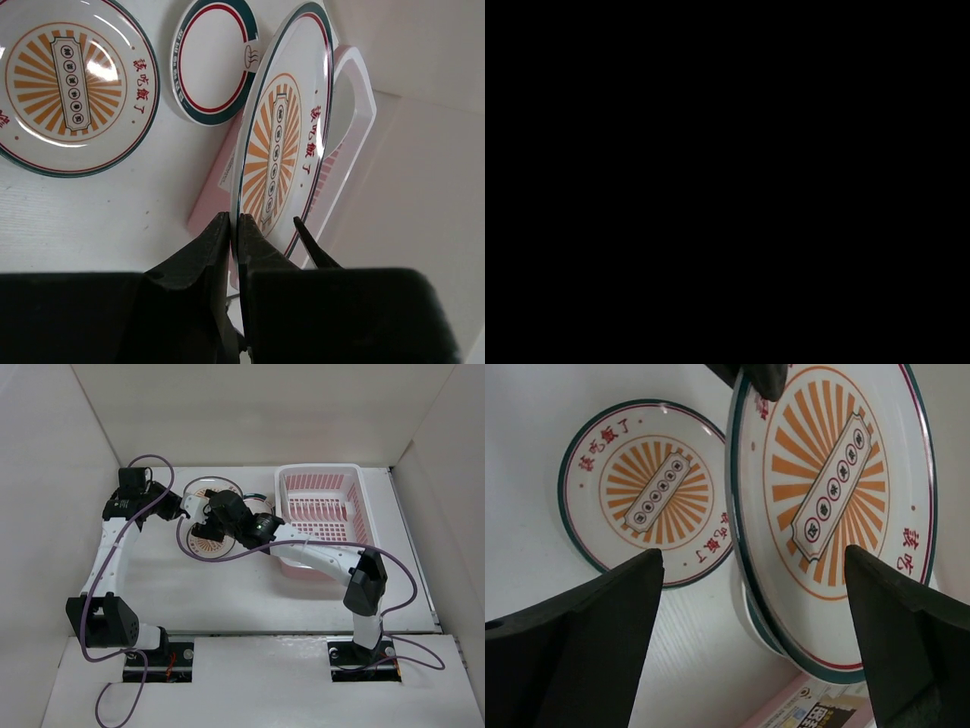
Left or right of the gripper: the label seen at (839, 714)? Right
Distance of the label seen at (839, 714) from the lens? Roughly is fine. 33cm
